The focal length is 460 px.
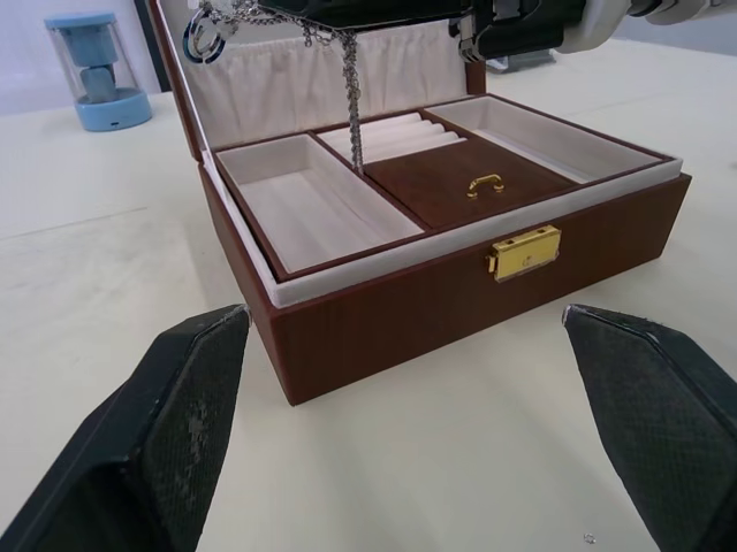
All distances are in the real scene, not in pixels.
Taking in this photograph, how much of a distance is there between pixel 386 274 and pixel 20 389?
176mm

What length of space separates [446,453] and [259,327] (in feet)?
0.322

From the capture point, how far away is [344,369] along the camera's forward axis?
0.190 meters

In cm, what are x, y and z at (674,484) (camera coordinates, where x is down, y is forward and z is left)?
(3.1, 6.7, -4.5)

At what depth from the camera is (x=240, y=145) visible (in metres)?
0.287

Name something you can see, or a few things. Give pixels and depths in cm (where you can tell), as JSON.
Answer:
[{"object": "silver chain", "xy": [351, 110]}, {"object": "tray", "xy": [461, 174], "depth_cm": 22.7}]

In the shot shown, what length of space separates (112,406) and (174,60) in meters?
0.269

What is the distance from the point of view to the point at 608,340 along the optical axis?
0.082 m

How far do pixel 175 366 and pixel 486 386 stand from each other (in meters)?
0.151

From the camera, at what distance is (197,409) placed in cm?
7.1

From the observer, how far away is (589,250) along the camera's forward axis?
0.224 meters

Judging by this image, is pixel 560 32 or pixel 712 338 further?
pixel 712 338

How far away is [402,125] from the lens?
305 millimetres

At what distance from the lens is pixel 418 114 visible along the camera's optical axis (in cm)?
31.9

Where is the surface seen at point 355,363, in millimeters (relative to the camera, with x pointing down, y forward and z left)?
(37, 191, 5)

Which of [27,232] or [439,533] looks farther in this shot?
[27,232]

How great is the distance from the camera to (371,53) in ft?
1.075

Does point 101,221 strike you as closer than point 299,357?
No
